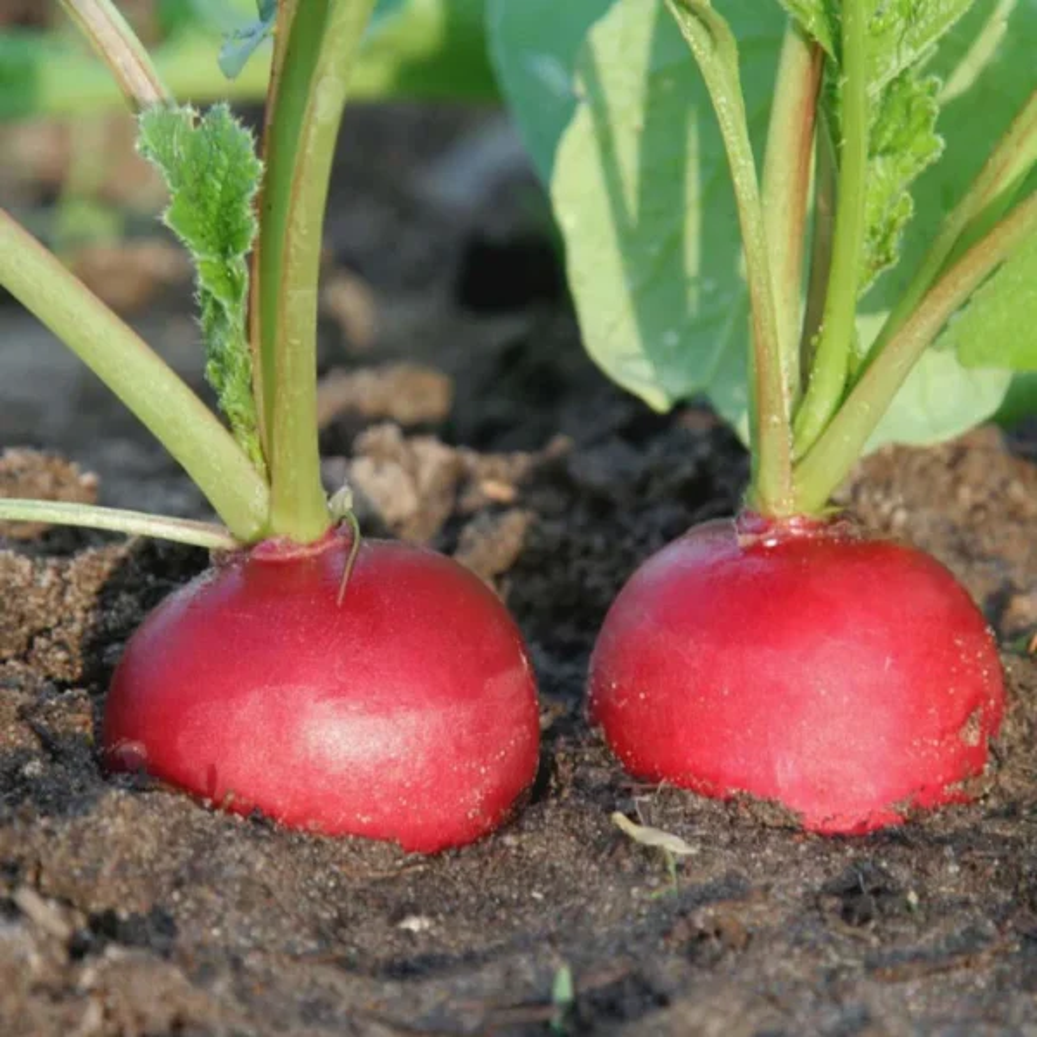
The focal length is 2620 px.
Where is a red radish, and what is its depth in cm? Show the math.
Position in the image: (332, 695)
Endpoints: (118, 671), (536, 716)
Size in the image = √((536 - 118)² + (716 - 671)²) = 420 px
Physical size ≈ 3.1 cm
Distance = focal length × physical size / size in the image = 2620 × 3.1 / 420 = 19.3 cm
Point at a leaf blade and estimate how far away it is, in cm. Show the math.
Position in the image: (215, 239)
Endpoints: (190, 108), (260, 470)
Size in the image = √((260 - 190)² + (470 - 108)²) = 369 px
Physical size ≈ 2.7 cm
Distance = focal length × physical size / size in the image = 2620 × 2.7 / 369 = 19.2 cm
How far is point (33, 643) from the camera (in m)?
0.216
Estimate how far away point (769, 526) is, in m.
0.206
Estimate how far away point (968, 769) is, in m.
0.203
